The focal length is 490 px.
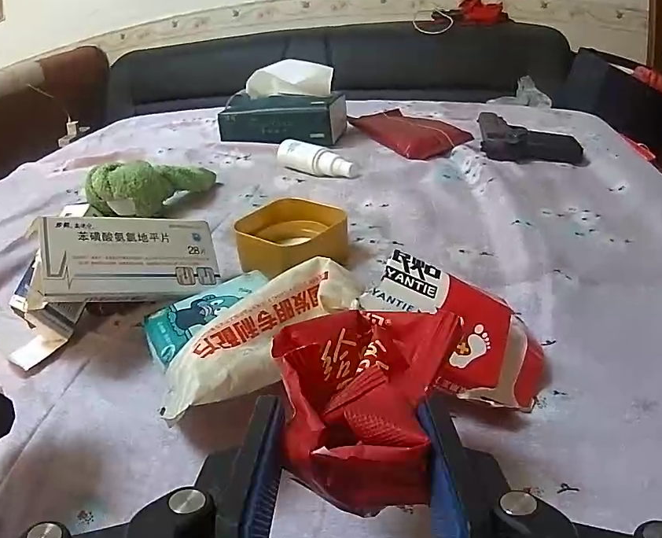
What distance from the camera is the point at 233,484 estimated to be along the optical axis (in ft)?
0.269

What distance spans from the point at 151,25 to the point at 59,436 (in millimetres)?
2133

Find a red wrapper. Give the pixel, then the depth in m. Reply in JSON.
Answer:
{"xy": [355, 410], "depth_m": 0.112}

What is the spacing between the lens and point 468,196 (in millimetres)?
405

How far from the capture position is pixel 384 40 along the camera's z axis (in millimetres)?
1496

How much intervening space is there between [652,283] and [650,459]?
15.3 cm

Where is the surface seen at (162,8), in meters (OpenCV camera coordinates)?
(-0.744, -1.143, 1.801)

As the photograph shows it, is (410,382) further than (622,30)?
No

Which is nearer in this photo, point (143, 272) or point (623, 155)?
point (143, 272)

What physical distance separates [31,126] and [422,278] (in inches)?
75.21

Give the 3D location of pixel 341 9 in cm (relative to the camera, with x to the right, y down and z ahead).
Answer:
(3.4, -100.0, 166.4)

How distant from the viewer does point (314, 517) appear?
16.2 cm

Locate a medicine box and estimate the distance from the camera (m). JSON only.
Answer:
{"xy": [123, 260], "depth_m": 0.251}

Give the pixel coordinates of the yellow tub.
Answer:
(292, 234)

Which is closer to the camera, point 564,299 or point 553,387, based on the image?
point 553,387

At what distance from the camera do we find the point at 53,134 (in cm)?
168.5

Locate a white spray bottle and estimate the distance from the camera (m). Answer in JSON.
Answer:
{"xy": [315, 158], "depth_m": 0.467}

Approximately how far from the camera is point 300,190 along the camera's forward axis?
0.434 metres

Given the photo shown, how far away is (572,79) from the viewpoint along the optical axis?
4.004 feet

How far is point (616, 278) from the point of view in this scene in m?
0.279

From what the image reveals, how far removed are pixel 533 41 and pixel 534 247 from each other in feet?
4.647
